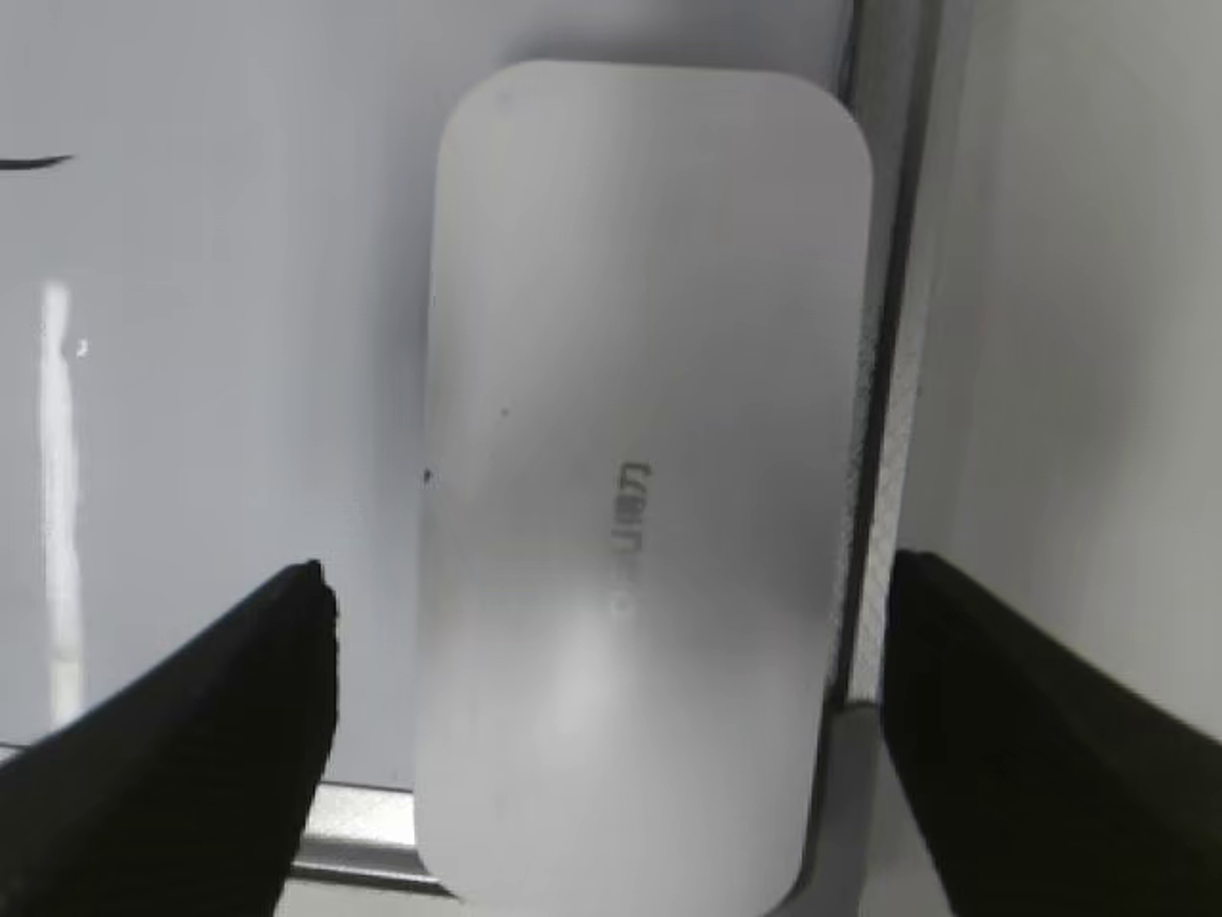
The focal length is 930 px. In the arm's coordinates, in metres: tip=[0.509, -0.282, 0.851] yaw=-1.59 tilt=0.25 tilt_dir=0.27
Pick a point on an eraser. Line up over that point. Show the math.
Eraser: at (640, 478)
Spot straight below the gripper: (612, 574)
Offset right in the picture ≈ 0.004 m
Offset up in the picture ≈ 0.014 m
Picture right, in the arm's axes = (cos(yaw), sin(yaw)) = (cos(-1.59), sin(-1.59)) = (-0.019, -1.000)
Picture up, in the arm's axes = (-sin(yaw), cos(yaw)) = (1.000, -0.019)
Move = offset right × picture right + offset up × picture up = 0.004 × (-0.019, -1.000) + 0.014 × (1.000, -0.019) = (0.014, -0.004) m
Target = tip + move = (0.509, -0.282) + (0.014, -0.004) = (0.523, -0.286) m
Distance to move = √(0.014² + (-0.004)²) = 0.015 m
Lined up before moving (within 0.02 m)? 0.015 < 0.02, so yes
